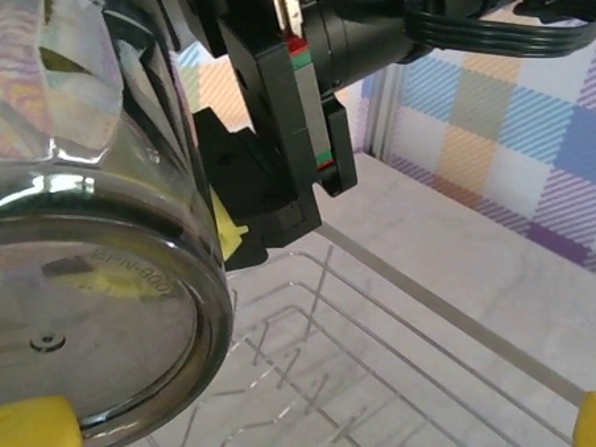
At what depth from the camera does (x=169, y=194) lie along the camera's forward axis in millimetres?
81

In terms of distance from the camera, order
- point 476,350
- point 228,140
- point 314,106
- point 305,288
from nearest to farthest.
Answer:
point 314,106
point 228,140
point 476,350
point 305,288

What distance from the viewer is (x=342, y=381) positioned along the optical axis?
44.1cm

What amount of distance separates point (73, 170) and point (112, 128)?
0.014 m

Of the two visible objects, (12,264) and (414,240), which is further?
(414,240)

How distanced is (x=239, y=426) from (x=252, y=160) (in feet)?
0.970

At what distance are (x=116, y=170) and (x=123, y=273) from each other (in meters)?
0.015

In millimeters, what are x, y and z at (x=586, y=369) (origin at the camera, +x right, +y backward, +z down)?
(273, -475, 139)

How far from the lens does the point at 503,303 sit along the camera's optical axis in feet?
1.804

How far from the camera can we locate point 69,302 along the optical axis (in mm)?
80

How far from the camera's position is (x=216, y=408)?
1.336 feet

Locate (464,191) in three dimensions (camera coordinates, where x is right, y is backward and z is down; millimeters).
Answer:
(268, -820, -50)

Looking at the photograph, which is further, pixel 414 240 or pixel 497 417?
pixel 414 240

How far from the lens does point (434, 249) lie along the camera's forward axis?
2.066ft

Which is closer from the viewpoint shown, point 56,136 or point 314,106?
point 56,136

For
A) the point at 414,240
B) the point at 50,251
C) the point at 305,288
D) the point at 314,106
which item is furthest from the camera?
the point at 414,240

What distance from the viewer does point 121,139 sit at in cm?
8.1

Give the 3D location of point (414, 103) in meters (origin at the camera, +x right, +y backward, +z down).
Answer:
(0.192, -0.844, -0.197)

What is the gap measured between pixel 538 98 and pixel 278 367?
513 mm

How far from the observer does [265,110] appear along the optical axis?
13.7cm

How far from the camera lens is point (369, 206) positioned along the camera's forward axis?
709 millimetres

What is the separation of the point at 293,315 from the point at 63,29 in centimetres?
43.2

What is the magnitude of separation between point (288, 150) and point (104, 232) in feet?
0.259
